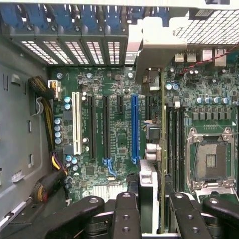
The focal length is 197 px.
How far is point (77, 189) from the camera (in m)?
0.283
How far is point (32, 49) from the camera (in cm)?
20.4
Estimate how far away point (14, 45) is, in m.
0.188
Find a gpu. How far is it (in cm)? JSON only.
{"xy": [148, 179], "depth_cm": 12.9}
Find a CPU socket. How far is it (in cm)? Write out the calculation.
Position in the image: (212, 158)
Edges: (210, 133), (210, 188)
Size in the image = 188 - 133 = 55 px
Real size ≈ 8.3 cm
Depth = focal length * real size / size in the image = 197 * 8.3 / 55 = 29.7 cm
